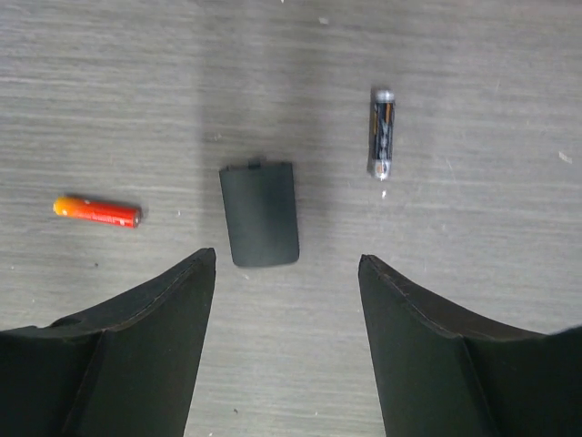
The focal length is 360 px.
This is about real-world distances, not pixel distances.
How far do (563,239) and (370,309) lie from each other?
14.4 centimetres

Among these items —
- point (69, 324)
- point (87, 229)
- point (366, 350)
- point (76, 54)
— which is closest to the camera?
point (69, 324)

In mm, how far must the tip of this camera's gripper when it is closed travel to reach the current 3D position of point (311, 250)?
54

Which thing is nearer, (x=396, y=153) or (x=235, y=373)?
(x=396, y=153)

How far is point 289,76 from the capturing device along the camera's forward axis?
0.173 meters

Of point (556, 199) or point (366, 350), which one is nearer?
point (556, 199)

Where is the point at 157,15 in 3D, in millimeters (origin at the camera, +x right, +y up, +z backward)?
(-63, 96, -166)

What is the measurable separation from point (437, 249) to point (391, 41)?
0.113 m

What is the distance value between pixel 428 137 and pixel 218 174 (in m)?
0.111

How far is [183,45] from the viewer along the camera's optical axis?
0.170 metres

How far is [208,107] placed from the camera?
17.9cm

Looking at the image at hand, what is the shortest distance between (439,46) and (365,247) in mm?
107

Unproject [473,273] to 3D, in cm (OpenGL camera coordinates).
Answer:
(10.5, -3.2, -20.5)

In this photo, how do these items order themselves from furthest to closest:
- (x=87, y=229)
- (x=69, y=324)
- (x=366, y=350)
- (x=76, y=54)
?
1. (x=366, y=350)
2. (x=87, y=229)
3. (x=76, y=54)
4. (x=69, y=324)

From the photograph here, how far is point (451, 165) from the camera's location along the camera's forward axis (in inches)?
7.32

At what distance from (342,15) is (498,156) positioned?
106 millimetres

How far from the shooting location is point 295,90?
0.175 m

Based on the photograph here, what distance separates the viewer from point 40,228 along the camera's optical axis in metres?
0.200

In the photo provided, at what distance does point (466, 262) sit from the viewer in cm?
20.3

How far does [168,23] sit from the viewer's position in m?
0.167

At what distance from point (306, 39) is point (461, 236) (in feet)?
0.435

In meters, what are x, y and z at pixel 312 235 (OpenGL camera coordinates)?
(0.011, -0.009, -0.199)

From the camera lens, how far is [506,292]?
20.9 cm

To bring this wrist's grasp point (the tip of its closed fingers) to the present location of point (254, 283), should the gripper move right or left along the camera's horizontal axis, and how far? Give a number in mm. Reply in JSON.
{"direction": "left", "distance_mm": 20}

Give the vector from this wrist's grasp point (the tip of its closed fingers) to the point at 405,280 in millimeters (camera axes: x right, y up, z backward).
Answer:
(38, -2, 38)

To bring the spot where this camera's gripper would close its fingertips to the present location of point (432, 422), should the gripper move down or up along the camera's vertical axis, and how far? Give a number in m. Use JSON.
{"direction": "down", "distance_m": 0.026}
